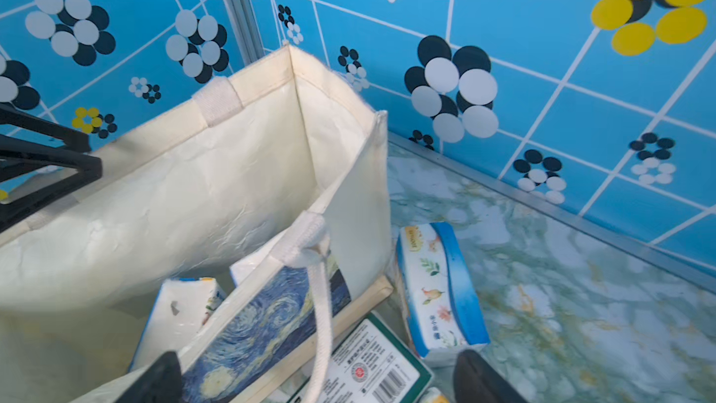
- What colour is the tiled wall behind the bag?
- The wall is mostly bright blue with white lines.
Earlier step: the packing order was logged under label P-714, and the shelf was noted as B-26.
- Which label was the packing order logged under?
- Label P-714
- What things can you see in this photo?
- There is a cream tote bag with boxes inside, a blue and white box, a green and white package with a barcode, a marble-patterned surface and a blue tiled wall with flower designs.
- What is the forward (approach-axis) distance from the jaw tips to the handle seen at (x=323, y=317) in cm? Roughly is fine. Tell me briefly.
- Around 11 cm to go.
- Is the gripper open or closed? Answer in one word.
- Open
